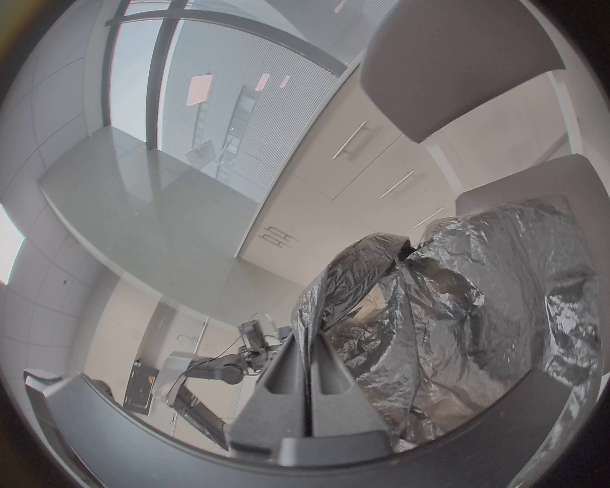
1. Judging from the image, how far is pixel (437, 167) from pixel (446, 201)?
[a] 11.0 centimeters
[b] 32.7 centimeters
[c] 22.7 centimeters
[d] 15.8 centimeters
d
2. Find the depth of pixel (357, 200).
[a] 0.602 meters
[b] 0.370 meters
a
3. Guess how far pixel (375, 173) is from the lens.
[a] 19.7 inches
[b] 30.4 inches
a
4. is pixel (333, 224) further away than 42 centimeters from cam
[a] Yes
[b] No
a
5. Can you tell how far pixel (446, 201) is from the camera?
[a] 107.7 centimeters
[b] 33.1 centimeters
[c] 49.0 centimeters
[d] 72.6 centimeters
c
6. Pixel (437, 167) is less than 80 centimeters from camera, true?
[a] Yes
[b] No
a
